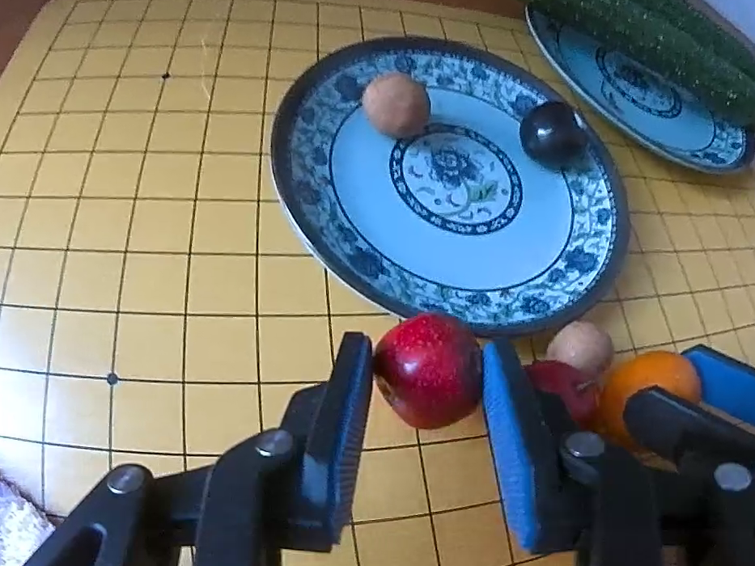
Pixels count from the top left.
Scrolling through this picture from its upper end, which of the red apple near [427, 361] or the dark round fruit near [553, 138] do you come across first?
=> the dark round fruit
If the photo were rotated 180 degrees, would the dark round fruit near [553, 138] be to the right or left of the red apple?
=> left
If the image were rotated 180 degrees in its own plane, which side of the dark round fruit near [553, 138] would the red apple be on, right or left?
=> right
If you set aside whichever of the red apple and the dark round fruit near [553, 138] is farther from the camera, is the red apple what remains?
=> yes
